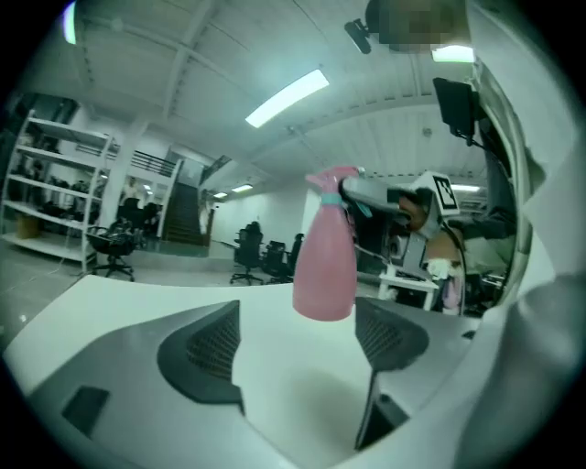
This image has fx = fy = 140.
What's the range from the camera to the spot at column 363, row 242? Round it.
22cm

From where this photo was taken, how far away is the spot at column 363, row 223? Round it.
21cm

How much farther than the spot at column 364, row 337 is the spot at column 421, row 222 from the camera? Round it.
9cm

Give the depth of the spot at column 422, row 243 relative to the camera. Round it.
16cm

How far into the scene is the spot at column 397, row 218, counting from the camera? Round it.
19cm

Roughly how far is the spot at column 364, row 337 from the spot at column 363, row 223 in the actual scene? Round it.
18cm

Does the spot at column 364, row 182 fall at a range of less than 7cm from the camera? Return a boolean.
false

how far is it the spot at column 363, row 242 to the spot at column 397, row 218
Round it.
7cm

